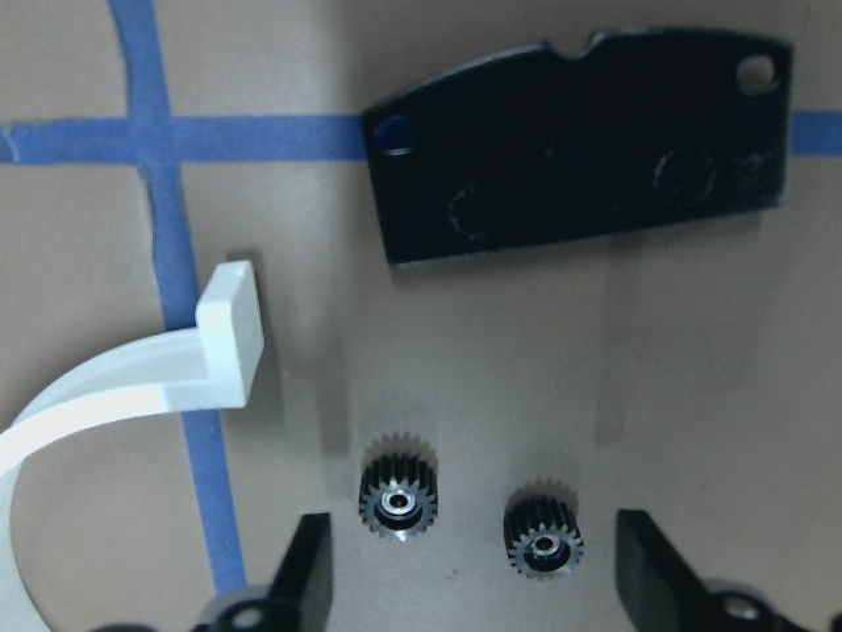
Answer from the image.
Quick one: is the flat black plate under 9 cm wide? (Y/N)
Y
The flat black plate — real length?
around 8.9 cm
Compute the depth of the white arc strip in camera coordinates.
around 13.8 cm
